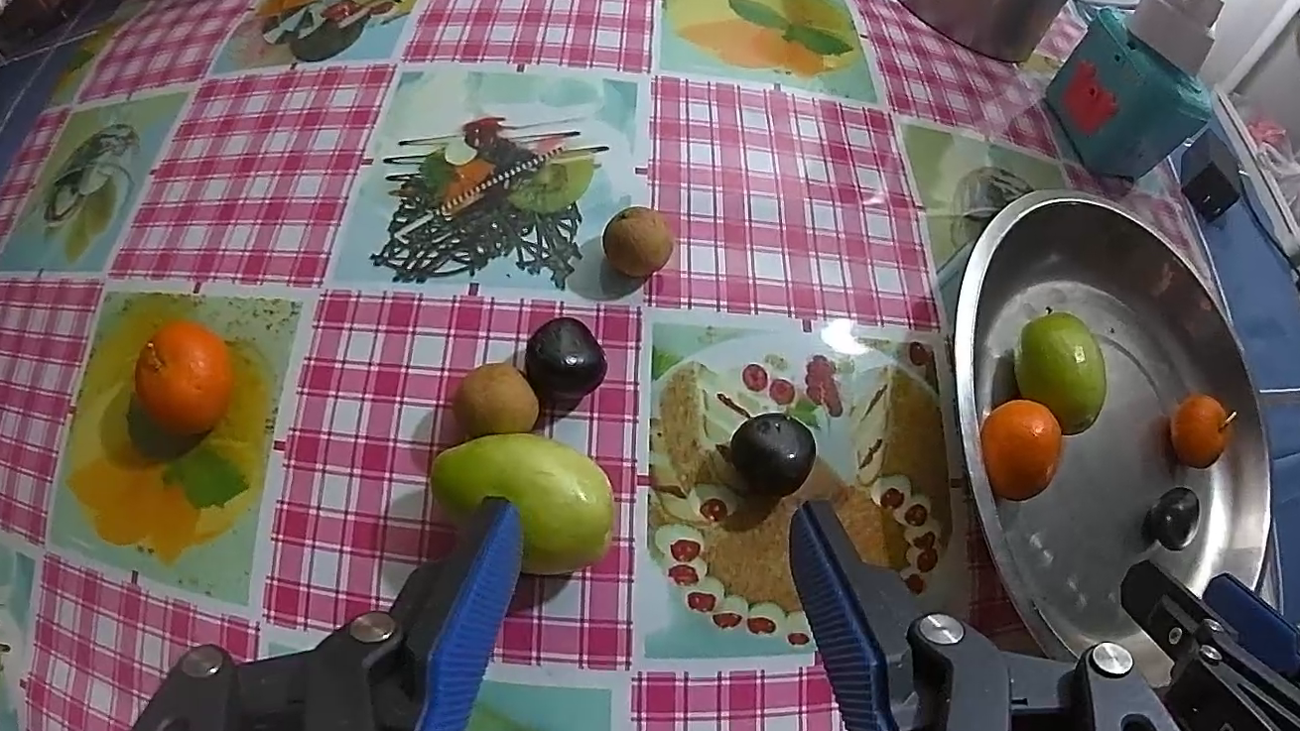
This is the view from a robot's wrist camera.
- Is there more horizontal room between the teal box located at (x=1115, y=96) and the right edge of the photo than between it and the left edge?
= no
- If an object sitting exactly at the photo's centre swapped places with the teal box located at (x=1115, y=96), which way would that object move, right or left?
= right
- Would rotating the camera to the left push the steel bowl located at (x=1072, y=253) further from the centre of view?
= yes
